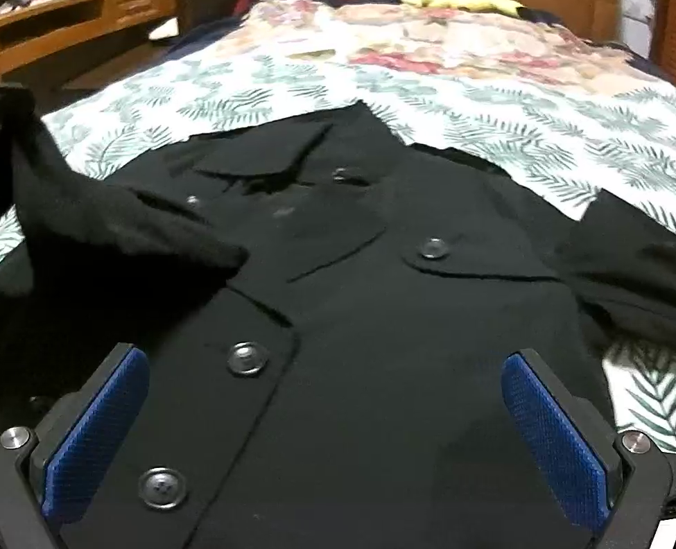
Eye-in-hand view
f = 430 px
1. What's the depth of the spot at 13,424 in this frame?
Around 18.2 cm.
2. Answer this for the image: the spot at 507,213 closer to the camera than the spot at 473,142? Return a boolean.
True
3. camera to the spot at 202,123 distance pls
Around 55.7 cm.
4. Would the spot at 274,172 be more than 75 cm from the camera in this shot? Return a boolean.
False
